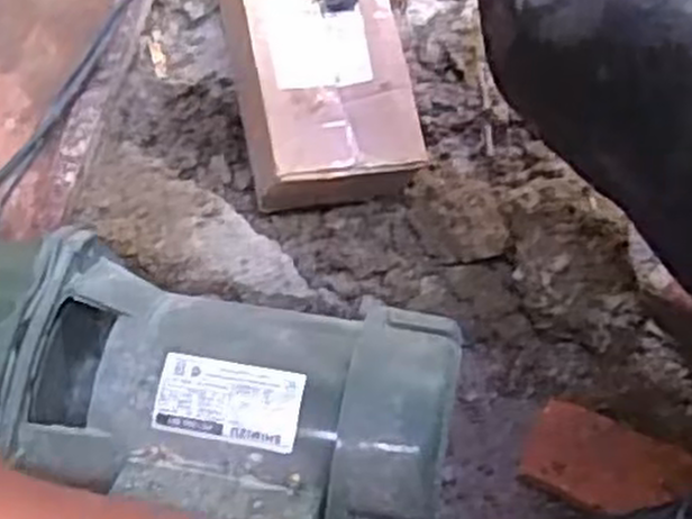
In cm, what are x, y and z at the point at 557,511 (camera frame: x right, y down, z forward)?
(19.2, 23.1, 81.3)

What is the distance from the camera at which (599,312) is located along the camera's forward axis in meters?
0.818

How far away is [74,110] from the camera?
84.6 cm

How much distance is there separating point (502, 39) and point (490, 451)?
375mm

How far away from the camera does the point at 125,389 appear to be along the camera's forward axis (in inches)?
18.27

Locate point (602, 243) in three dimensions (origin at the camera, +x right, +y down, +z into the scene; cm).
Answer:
(22.9, -1.3, 82.0)

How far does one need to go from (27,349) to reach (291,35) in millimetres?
481

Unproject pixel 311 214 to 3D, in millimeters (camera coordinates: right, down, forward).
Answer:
(-37, -47, 930)

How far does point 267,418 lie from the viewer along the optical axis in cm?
45.4

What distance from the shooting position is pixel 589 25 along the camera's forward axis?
613 millimetres

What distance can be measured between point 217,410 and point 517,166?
1.955 ft

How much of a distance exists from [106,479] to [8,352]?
86mm

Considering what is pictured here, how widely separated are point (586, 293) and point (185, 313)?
0.438m

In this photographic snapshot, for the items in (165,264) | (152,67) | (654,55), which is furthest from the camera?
(152,67)

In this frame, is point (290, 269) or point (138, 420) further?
point (290, 269)

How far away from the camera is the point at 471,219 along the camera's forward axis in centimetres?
85.5

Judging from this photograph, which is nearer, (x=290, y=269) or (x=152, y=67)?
(x=290, y=269)

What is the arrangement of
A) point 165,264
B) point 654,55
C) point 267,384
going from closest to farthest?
point 267,384 < point 654,55 < point 165,264

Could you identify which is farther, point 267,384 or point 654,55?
point 654,55

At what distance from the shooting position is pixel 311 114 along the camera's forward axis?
826 mm

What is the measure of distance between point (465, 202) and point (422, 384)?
1.381 feet

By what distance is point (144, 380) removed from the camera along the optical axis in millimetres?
465

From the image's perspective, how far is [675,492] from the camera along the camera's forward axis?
78.5cm
